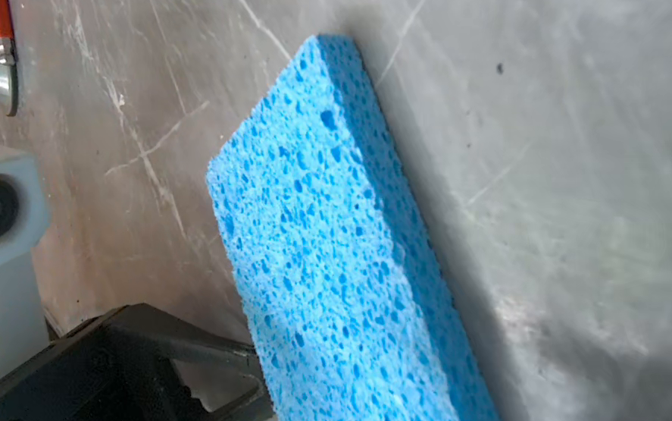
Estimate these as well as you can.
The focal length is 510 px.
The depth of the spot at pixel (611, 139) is 97mm.
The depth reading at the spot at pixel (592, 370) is 104mm.
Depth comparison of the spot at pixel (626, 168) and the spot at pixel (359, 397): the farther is the spot at pixel (359, 397).
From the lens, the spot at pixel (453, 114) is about 122mm away.
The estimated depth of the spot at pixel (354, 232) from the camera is 132mm.
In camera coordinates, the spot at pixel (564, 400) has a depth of 109mm.
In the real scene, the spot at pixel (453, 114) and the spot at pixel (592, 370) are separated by 61mm, point to point.
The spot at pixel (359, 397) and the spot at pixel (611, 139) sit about 86mm from each other.
